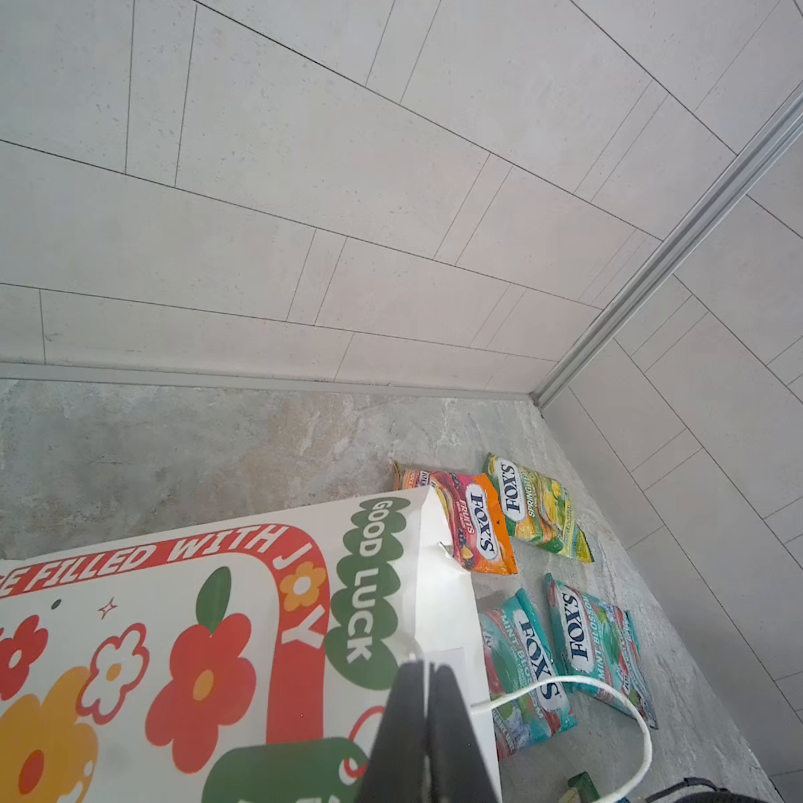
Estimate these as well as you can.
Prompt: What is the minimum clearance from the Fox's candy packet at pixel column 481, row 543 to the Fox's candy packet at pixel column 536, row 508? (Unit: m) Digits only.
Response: 0.021

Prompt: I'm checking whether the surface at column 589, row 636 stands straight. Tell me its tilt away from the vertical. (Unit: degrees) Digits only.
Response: 88

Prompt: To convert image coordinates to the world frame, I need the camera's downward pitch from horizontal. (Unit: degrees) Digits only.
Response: 37

